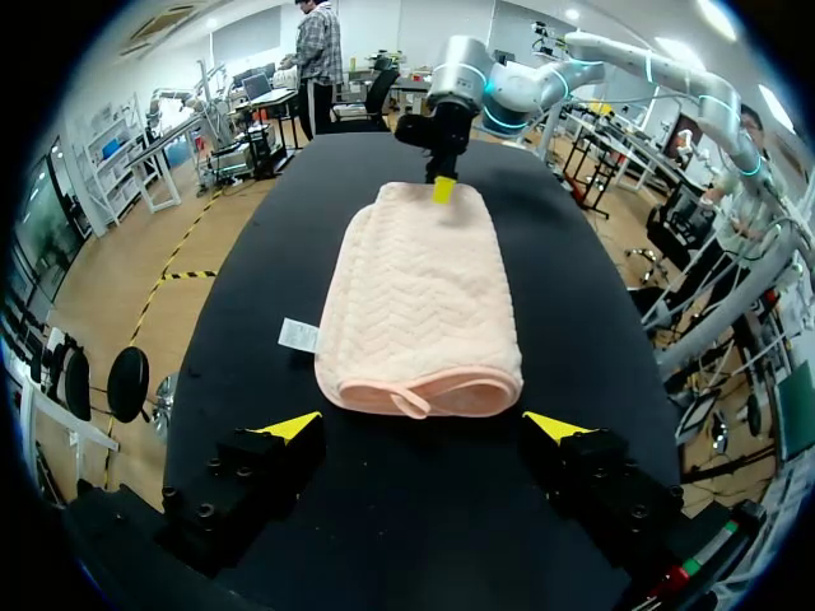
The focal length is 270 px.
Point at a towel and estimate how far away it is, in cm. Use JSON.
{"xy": [420, 299], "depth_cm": 27.1}
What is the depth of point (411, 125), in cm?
33.5
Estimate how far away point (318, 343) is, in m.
0.27
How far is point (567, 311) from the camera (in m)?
0.34
